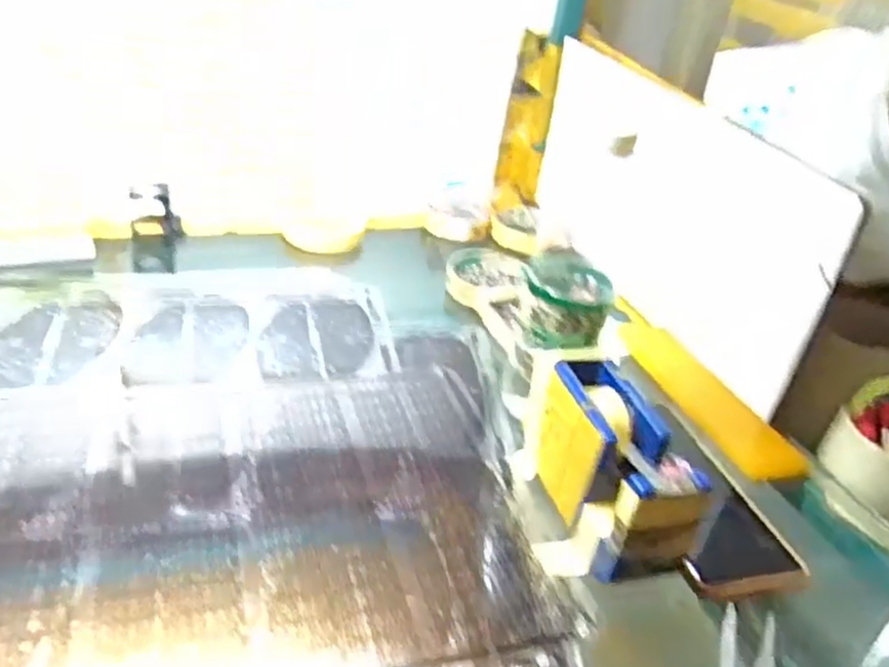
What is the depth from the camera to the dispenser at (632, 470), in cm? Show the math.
Opposite edges: (605, 359), (605, 582)
Actual span across the line of sight: about 13.7 cm
Apparent span = 582 - 359 = 223 px
Focal length: about 730 px
Distance = focal length * actual span / apparent span = 730 * 13.7 / 223 = 44.8 cm
